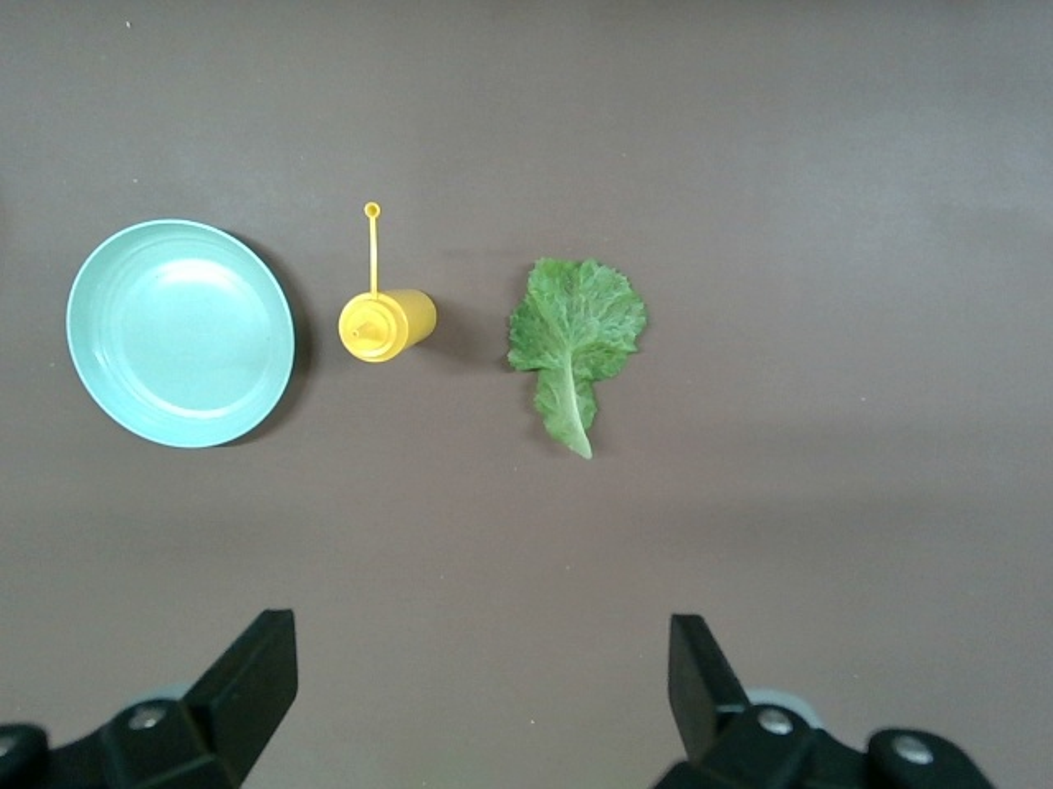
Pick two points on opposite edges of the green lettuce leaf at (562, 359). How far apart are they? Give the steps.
Physical span ≈ 14.1 cm
Edges: (540, 413), (602, 264)
Apparent span = √((602 - 540)² + (413 - 264)²) = 161 px
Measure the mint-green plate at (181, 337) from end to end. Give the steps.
Physical span ≈ 19.7 cm
Edges: (180, 221), (180, 446)
Apparent span = 446 - 221 = 225 px
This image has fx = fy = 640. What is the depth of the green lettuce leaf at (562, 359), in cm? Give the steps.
Depth = focal length · physical span / apparent span = 640 · 14.1 / 161 = 56.0 cm
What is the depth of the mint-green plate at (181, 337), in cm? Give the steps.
Depth = focal length · physical span / apparent span = 640 · 19.7 / 225 = 56.0 cm
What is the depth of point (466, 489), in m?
0.596
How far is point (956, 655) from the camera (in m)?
0.623
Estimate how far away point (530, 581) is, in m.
0.611
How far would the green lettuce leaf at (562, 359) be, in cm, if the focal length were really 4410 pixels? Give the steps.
Depth = focal length · physical span / apparent span = 4410 · 14.1 / 161 = 386.2 cm
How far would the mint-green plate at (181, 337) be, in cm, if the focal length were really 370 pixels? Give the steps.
Depth = focal length · physical span / apparent span = 370 · 19.7 / 225 = 32.4 cm
